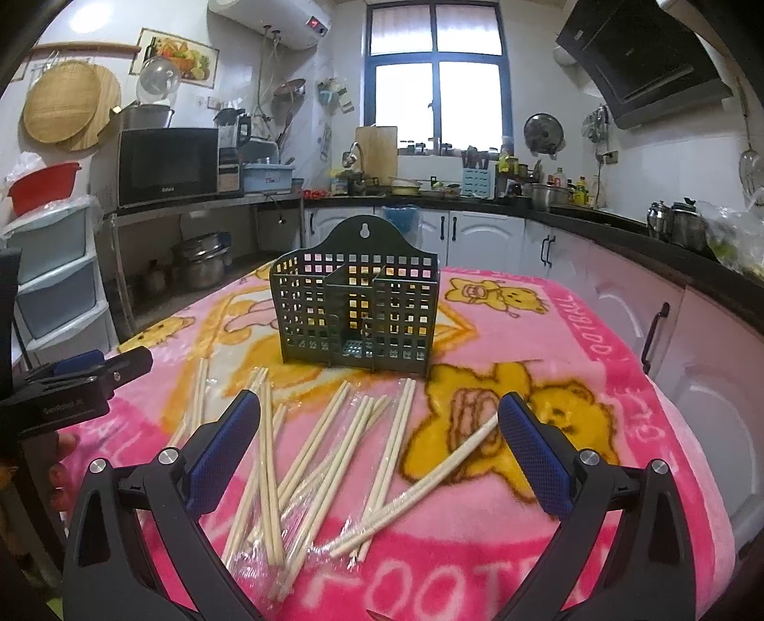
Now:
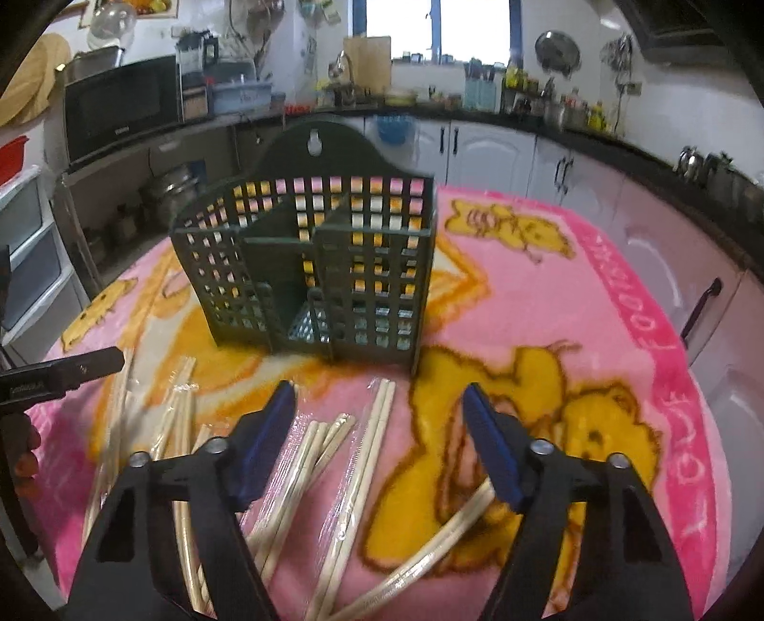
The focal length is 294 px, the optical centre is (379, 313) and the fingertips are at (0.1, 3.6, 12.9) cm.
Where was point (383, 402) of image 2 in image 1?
[409, 391]
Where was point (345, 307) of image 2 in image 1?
[386, 331]
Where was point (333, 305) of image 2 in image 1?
[377, 330]
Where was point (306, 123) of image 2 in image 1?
[358, 216]
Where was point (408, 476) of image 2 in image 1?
[428, 429]
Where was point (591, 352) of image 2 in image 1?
[550, 363]
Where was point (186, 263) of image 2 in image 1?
[276, 297]
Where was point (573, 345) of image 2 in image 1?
[536, 359]
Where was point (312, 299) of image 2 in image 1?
[364, 326]
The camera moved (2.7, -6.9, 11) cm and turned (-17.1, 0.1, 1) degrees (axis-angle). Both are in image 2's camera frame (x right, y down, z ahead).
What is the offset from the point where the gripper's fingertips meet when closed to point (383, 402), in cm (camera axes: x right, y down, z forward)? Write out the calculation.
Same point in image 1: (409, 391)
Lens distortion: small
With the camera's turn undone = (409, 391) rotated by (17.1, -0.1, -1) degrees = (408, 301)
Shift in y = 301 - 402 = -101 px
Pixels from centre = 301 - 313 = -12 px
Depth = (focal length * move down - pixels from centre * move ahead) / shift = (294 * (-6.9) - (-12) * 11) / (-101) = (-2028.6 - (-132)) / (-101) = -1896.6 / (-101) = 18.8 cm
Right of the camera = (x - centre x) * depth / focal length = (383 - 379) * 18.8 / 294 = 0.3 cm
Down from the camera = (y - centre y) * depth / focal length = (402 - 313) * 18.8 / 294 = 5.7 cm
Offset = (right, down, depth) - fingertips = (0.3, 5.7, 18.8) - (0.1, 3.6, 12.9) = (0.2, 2.1, 5.9) cm
Would the fingertips close on that exact spot? no
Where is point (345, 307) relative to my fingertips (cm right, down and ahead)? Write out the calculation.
Same point in image 1: (386, 331)
Lens distortion: small
With the camera's turn undone = (386, 331) rotated by (17.1, -0.1, -1) degrees = (385, 242)
Shift in y = 242 - 307 = -65 px
Pixels from centre = 242 - 313 = -71 px
Depth = (focal length * move down - pixels from centre * move ahead) / shift = (294 * (-6.9) - (-71) * 11) / (-65) = (-2028.6 - (-781)) / (-65) = -1247.6 / (-65) = 19.2 cm
Right of the camera = (x - centre x) * depth / focal length = (345 - 379) * 19.2 / 294 = -2.2 cm
Down from the camera = (y - centre y) * depth / focal length = (307 - 313) * 19.2 / 294 = -0.4 cm
Offset = (right, down, depth) - fingertips = (-2.2, -0.4, 19.2) - (0.1, 3.6, 12.9) = (-2.3, -4.0, 6.3) cm
Would the fingertips close on that exact spot? no
